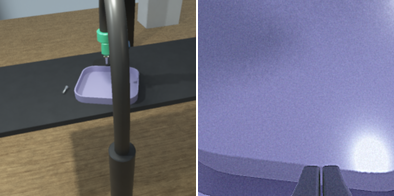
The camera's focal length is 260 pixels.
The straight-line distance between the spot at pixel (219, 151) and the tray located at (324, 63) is 138 mm.
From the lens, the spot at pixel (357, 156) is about 250 mm away.
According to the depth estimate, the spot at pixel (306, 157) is 258 mm from the camera.
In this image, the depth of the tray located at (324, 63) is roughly 211 mm.
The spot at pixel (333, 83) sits 218 mm from the camera.
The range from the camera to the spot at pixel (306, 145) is 251 mm.
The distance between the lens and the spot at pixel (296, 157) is 259 mm.
